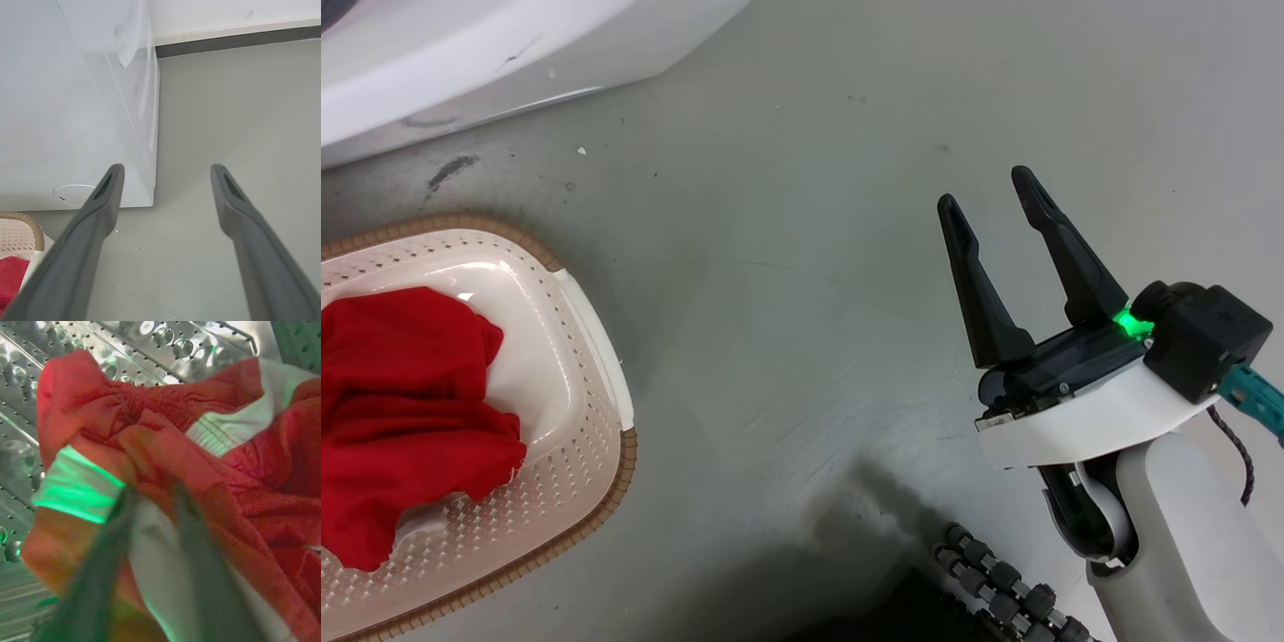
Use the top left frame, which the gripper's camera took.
Compute the norm of the vector from pixel 80,165 to the dark skirting at 258,38. Report lengths in meters. Digits only.
Answer:
0.739
Compute the norm of the vector from pixel 6,66 to the washing machine at 58,111. Report lengths in meters. Digits only.
Answer:
0.058
Compute the norm of the vector from pixel 227,133 to pixel 194,274. Report lengths in meters. Digits only.
Answer:
0.335
Compute the norm of the vector from pixel 56,100 to pixel 41,288. Report lengths in meters. Digits only.
Answer:
0.196
